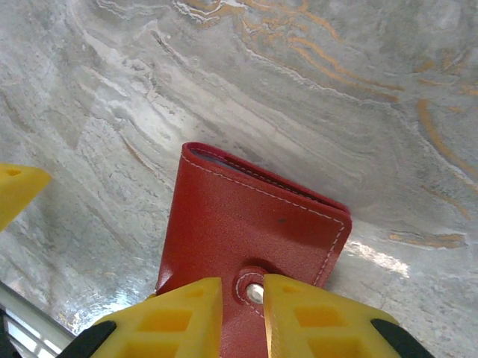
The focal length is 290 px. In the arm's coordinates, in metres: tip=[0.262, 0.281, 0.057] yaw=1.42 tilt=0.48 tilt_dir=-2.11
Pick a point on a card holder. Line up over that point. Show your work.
Card holder: at (255, 224)
Spot straight below the gripper: (270, 253)
Offset right in the picture ≈ -0.006 m
Offset up in the picture ≈ 0.011 m
Picture right, in the arm's axes = (cos(yaw), sin(yaw)) = (cos(1.42), sin(1.42)) = (0.150, 0.989)
Picture up, in the arm's axes = (-sin(yaw), cos(yaw)) = (-0.989, 0.150)
Move = offset right * picture right + offset up * picture up = -0.006 * (0.150, 0.989) + 0.011 * (-0.989, 0.150) = (-0.012, -0.004) m
New position = tip + move = (0.262, 0.281) + (-0.012, -0.004) = (0.250, 0.277) m
Length of the move = sqrt((-0.012)^2 + (-0.004)^2) = 0.013 m
Lined up before moving (within 0.02 m)? 0.013 < 0.02, so yes
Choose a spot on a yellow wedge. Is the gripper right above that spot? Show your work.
Yellow wedge: at (16, 190)
Spot straight below the gripper: (270, 253)
Offset right in the picture ≈ -0.146 m
Offset up in the picture ≈ 0.013 m
Picture right, in the arm's axes = (cos(yaw), sin(yaw)) = (cos(1.42), sin(1.42)) = (0.150, 0.989)
Picture up, in the arm's axes = (-sin(yaw), cos(yaw)) = (-0.989, 0.150)
Move = offset right * picture right + offset up * picture up = -0.146 * (0.150, 0.989) + 0.013 * (-0.989, 0.150) = (-0.035, -0.142) m
New position = tip + move = (0.262, 0.281) + (-0.035, -0.142) = (0.227, 0.139) m
Length of the move = sqrt((-0.035)^2 + (-0.142)^2) = 0.146 m
Lined up (within 0.02 m)? 0.146 >= 0.02, so no
